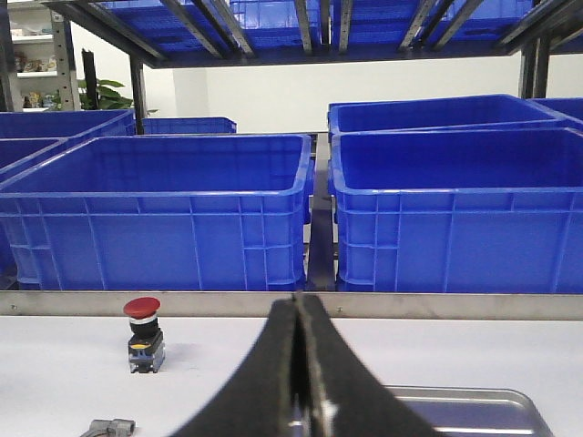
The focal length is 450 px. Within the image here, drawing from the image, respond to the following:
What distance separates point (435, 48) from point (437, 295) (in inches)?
72.05

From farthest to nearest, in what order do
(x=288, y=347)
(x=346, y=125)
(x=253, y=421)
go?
(x=346, y=125) > (x=288, y=347) > (x=253, y=421)

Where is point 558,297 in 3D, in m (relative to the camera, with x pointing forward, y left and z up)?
(0.568, -0.339, -0.112)

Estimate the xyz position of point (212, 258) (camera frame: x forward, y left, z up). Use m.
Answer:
(0.606, 0.103, -0.068)

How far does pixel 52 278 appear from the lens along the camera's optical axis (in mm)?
640

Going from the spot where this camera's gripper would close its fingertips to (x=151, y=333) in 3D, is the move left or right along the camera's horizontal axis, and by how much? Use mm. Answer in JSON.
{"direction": "left", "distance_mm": 153}

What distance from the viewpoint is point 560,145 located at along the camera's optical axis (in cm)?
78.0

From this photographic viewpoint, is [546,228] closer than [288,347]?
No

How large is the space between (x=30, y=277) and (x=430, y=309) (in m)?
0.556

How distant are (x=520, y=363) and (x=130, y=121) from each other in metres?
0.989

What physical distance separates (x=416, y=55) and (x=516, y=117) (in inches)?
51.57

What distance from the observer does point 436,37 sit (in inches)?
76.64

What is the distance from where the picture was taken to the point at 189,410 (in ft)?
1.434

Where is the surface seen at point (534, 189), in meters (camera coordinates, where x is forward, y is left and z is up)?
(0.530, -0.288, 0.021)

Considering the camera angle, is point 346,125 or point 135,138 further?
point 346,125

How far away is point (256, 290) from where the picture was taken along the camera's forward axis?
2.029ft

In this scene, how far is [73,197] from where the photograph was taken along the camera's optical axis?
1.915ft

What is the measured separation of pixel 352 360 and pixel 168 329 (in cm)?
55.3

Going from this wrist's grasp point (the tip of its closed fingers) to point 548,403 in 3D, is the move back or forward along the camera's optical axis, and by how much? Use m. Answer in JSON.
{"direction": "forward", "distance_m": 0.312}

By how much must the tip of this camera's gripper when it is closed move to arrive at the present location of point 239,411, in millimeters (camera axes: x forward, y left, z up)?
(-49, 10, 1)

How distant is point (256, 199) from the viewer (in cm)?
56.0

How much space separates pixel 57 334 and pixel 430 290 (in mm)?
490

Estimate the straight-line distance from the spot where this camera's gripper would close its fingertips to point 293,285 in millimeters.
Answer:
499

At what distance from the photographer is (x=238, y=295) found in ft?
1.999

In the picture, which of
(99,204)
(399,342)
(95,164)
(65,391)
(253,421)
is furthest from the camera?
(95,164)

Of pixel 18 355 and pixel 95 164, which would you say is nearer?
pixel 18 355

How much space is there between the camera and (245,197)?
55.9 centimetres
